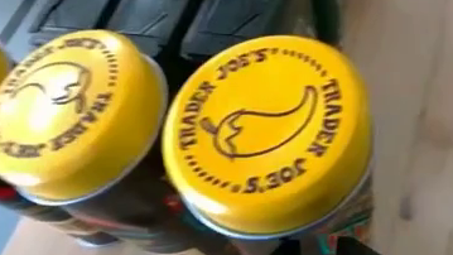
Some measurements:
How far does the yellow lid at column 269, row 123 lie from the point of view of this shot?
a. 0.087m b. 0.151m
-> a.
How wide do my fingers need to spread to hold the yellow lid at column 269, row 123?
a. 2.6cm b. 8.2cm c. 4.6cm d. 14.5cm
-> c.
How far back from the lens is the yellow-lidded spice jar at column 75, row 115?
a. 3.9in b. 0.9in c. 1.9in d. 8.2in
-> a.
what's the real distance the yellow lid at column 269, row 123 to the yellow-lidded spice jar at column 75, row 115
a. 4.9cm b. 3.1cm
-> a.
